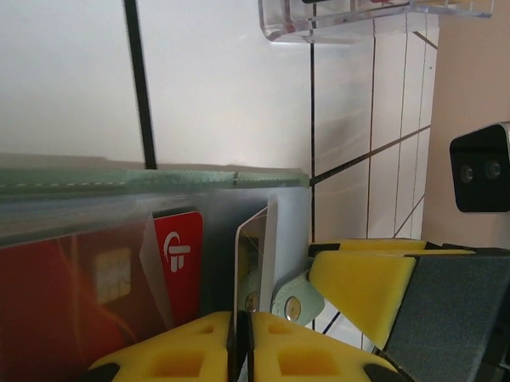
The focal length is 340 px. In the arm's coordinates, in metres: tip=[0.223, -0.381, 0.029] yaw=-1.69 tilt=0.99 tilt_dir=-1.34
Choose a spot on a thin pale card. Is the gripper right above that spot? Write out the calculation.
Thin pale card: at (252, 254)
Going straight down, the gripper lands at: (241, 327)
Gap right in the image ≈ 0.016 m
Gap up in the image ≈ 0.016 m
Image right, in the arm's axes = (cos(yaw), sin(yaw)) = (cos(-1.69), sin(-1.69)) = (-0.119, -0.993)
Image up, in the arm's axes = (-sin(yaw), cos(yaw)) = (0.993, -0.119)
Move = gap right × image right + gap up × image up = 0.016 × (-0.119, -0.993) + 0.016 × (0.993, -0.119) = (0.014, -0.018) m
New position = tip + move = (0.223, -0.381) + (0.014, -0.018) = (0.237, -0.399) m
Distance to move = √(0.014² + (-0.018)²) = 0.023 m
Lined up (within 0.02 m)? 0.023 ≥ 0.02, so no
